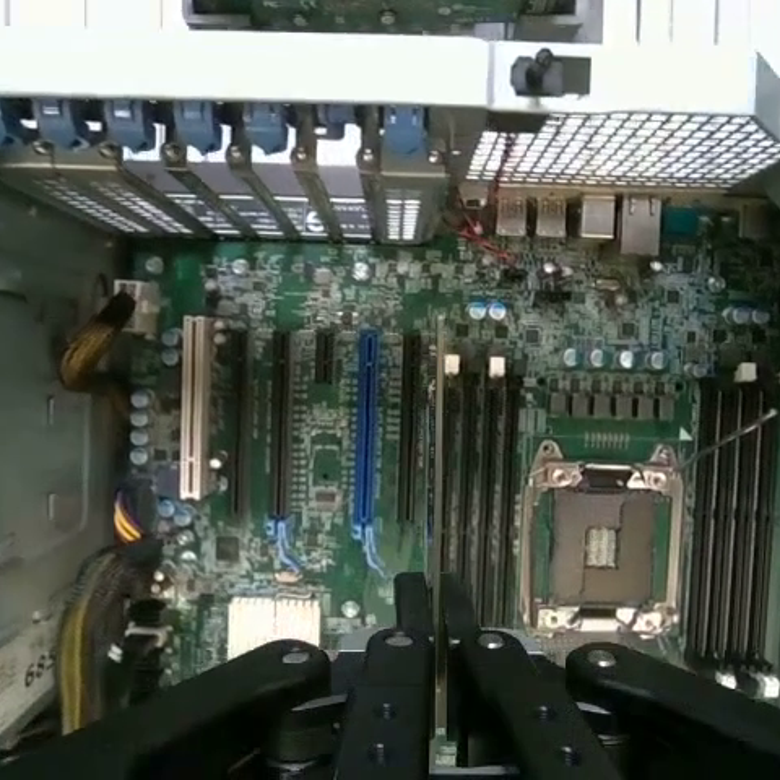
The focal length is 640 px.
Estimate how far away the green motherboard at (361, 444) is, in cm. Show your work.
Actual size: about 29.7 cm
Endpoints: (131, 459), (749, 421)
Apparent size = sqrt((749 - 131)^2 + (459 - 421)^2) = 619 px
Distance from the camera = focal length * actual size / apparent size = 640 * 29.7 / 619 = 30.7 cm
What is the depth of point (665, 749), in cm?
8.9
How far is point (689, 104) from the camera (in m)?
0.156
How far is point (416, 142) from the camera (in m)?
0.188
